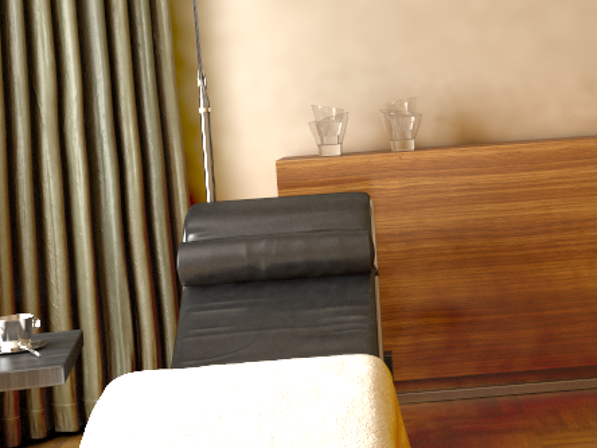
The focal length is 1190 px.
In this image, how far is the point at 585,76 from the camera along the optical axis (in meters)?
4.55

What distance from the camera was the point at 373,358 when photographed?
2.61 meters

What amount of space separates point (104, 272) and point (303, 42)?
3.79ft

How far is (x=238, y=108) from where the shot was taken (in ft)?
15.3

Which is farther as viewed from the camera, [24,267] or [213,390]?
[24,267]

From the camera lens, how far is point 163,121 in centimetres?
444

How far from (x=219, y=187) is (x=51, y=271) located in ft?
2.54

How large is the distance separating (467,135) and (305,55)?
70 centimetres

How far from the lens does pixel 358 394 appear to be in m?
2.44

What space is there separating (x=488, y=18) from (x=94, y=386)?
200 centimetres

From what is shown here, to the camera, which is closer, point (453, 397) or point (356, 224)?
point (356, 224)

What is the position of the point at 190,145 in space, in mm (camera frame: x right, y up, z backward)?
(-416, 305, -4679)

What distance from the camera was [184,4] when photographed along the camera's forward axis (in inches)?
182

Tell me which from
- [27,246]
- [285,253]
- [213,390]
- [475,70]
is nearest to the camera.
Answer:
[213,390]

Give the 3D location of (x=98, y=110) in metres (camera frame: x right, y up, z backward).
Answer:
(-0.70, 0.40, -4.26)

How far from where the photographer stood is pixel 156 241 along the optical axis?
440 cm

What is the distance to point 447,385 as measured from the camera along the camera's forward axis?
4283 millimetres

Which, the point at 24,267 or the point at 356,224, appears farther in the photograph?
the point at 24,267

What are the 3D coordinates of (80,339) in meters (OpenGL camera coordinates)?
(-0.56, -0.30, -3.19)

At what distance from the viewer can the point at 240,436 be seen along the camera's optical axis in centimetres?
236

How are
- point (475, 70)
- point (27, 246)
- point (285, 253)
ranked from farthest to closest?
1. point (475, 70)
2. point (27, 246)
3. point (285, 253)

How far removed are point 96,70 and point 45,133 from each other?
0.95 ft

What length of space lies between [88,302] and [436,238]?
1.23 m
